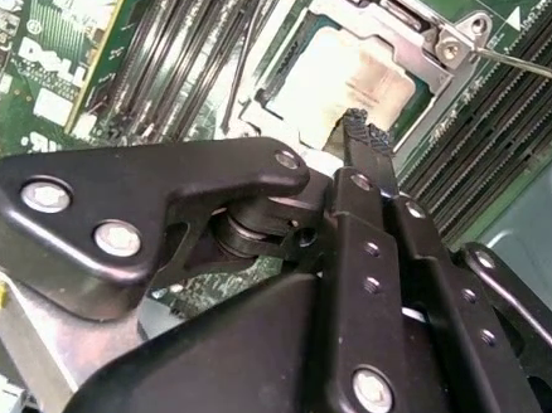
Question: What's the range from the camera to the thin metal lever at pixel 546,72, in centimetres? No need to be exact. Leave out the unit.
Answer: 17

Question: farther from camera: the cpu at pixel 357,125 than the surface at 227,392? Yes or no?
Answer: yes

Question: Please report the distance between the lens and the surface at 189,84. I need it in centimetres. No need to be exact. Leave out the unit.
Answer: 19

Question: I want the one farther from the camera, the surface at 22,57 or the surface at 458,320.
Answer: surface at 22,57

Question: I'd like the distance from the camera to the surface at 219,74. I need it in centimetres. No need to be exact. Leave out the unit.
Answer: 19

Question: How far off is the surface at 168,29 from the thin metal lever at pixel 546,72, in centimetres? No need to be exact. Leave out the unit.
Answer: 14

